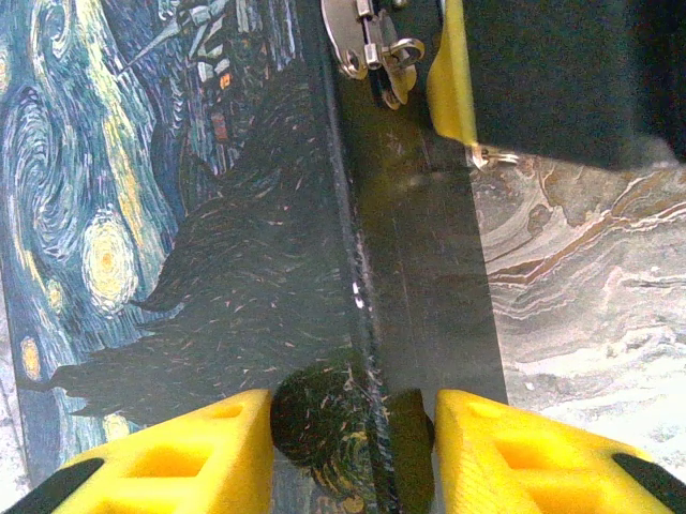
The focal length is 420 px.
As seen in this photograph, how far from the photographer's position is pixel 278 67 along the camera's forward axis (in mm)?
78

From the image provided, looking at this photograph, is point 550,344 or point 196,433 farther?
point 550,344

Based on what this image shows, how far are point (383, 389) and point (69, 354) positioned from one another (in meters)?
0.119

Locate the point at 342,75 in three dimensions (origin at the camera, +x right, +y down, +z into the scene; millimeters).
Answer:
(-1, -30, 69)

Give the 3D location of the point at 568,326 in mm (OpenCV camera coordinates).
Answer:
(71, 22, 135)

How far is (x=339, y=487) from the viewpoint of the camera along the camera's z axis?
0.262 feet

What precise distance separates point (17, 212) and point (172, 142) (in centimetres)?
9.3

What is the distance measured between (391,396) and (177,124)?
0.076 meters

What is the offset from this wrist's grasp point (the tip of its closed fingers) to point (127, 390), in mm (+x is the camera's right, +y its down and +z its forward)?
(-64, 3, 26)

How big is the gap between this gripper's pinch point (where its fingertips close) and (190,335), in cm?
4.3

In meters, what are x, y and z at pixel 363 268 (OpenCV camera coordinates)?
(0.003, 0.002, 0.070)

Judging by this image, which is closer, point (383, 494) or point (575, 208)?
point (383, 494)

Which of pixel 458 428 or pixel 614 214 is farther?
pixel 614 214

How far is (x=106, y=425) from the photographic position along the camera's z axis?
12.9 cm

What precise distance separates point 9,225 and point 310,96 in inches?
5.69

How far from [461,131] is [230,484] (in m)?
0.080

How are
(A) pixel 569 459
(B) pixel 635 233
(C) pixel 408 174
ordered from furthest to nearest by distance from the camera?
1. (B) pixel 635 233
2. (C) pixel 408 174
3. (A) pixel 569 459

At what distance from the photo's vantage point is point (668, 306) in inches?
4.73

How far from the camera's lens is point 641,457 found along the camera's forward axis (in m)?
0.062

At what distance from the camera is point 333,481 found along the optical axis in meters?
0.080

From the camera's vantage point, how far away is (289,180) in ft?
0.260

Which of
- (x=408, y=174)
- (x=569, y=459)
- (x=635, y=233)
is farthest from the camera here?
(x=635, y=233)

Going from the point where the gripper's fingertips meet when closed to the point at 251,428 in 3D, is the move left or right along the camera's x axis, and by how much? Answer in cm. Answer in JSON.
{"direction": "left", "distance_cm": 1.9}

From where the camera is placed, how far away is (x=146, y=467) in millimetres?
66

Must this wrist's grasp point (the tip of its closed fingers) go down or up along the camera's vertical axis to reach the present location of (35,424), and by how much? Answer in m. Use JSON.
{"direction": "down", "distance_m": 0.030}

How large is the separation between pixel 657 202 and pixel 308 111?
0.107m

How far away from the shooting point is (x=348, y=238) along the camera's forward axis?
7.0 cm
